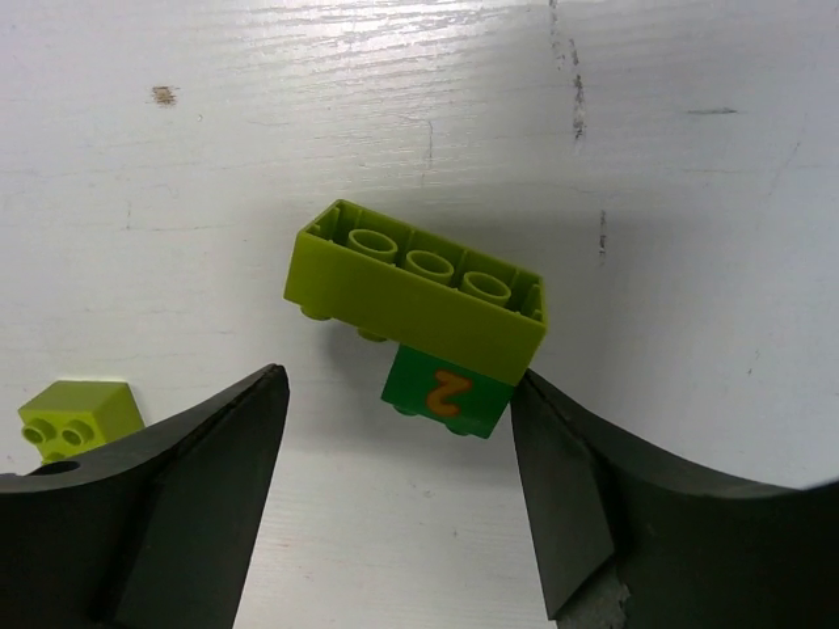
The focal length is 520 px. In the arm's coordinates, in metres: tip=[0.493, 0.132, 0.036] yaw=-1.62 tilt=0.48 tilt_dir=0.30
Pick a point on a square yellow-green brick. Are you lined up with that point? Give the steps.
Square yellow-green brick: at (71, 418)
Spot straight below the gripper: (398, 379)
Offset right in the image ≈ -0.120 m
Offset up in the image ≈ -0.030 m
Image right, in the arm's axes = (cos(yaw), sin(yaw)) = (cos(-1.62), sin(-1.62)) = (-0.049, -0.999)
Image up, in the arm's axes = (-sin(yaw), cos(yaw)) = (0.999, -0.049)
Move = offset right × image right + offset up × image up = -0.120 × (-0.049, -0.999) + (-0.030) × (0.999, -0.049) = (-0.024, 0.121) m
Target = tip + move = (0.493, 0.132) + (-0.024, 0.121) = (0.469, 0.253) m
Length of the move = √((-0.024)² + 0.121²) = 0.123 m
Lined up (within 0.02 m)? 0.123 ≥ 0.02, so no
